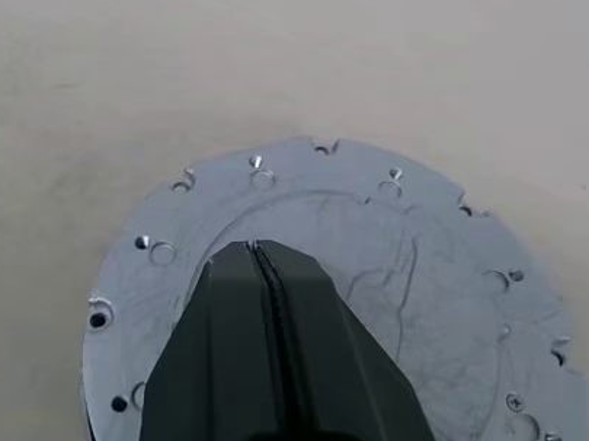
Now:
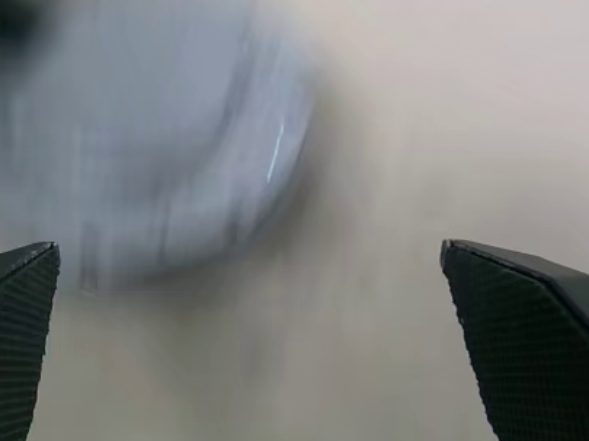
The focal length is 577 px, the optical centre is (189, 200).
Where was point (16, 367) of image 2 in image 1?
on the gripper
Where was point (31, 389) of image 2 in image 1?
on the gripper
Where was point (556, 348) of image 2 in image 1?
on the gripper
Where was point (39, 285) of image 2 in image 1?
on the gripper
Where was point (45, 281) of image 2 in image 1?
on the gripper
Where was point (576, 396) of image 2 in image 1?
on the gripper
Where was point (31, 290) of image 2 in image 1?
on the gripper
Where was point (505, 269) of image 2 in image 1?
on the gripper
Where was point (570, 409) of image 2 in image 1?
on the gripper
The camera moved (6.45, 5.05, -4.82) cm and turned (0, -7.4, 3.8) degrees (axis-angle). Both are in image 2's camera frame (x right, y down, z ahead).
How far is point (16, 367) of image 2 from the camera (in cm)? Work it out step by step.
Same point in image 1: it moves with the camera, so can't triangulate
Estimated depth ~ 7.8 cm
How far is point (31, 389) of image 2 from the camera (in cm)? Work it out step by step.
Same point in image 1: it moves with the camera, so can't triangulate
Estimated depth ~ 8.4 cm
